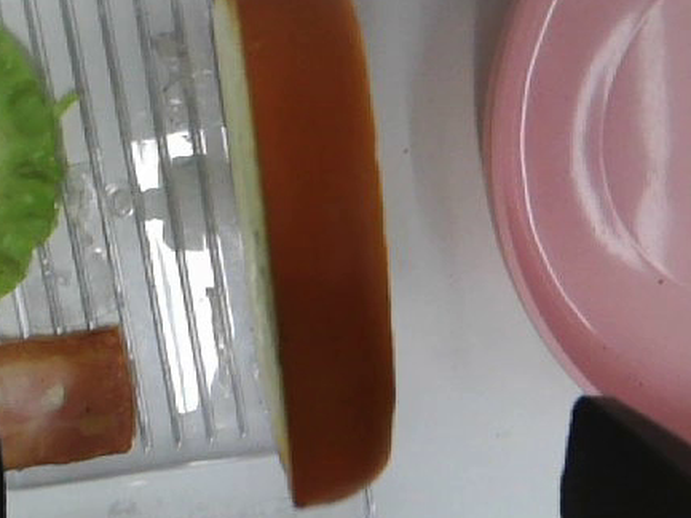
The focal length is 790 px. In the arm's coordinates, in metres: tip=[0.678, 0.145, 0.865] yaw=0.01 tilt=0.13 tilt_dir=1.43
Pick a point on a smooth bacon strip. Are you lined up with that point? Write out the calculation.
Smooth bacon strip: pixel (58, 396)
Spot straight below the gripper: (279, 438)
Gap right in the image ≈ -0.068 m
Gap up in the image ≈ -0.050 m (measured parallel to the ground, though from here the point appears above the landing spot)
Image right, in the arm's axes = (cos(yaw), sin(yaw)) = (cos(0.01), sin(0.01)) = (1.000, 0.010)
Image up, in the arm's axes = (-sin(yaw), cos(yaw)) = (-0.010, 1.000)
Move = gap right × image right + gap up × image up = -0.068 × (1.000, 0.010) + (-0.050) × (-0.010, 1.000) = (-0.068, -0.051) m
Target = tip + move = (0.678, 0.145) + (-0.068, -0.051) = (0.610, 0.094) m
Length of the move = √((-0.068)² + (-0.051)²) = 0.085 m
Lined up (within 0.02 m)? 0.085 ≥ 0.02, so no
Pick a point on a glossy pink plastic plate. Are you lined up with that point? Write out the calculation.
Glossy pink plastic plate: pixel (640, 126)
Spot straight below the gripper: (279, 438)
Gap right in the image ≈ 0.115 m
Gap up in the image ≈ 0.043 m
Image right, in the arm's axes = (cos(yaw), sin(yaw)) = (cos(0.01), sin(0.01)) = (1.000, 0.010)
Image up, in the arm's axes = (-sin(yaw), cos(yaw)) = (-0.010, 1.000)
Move = gap right × image right + gap up × image up = 0.115 × (1.000, 0.010) + 0.043 × (-0.010, 1.000) = (0.115, 0.044) m
Target = tip + move = (0.678, 0.145) + (0.115, 0.044) = (0.793, 0.189) m
Length of the move = √(0.115² + 0.044²) = 0.123 m
Lined up (within 0.02 m)? 0.123 ≥ 0.02, so no
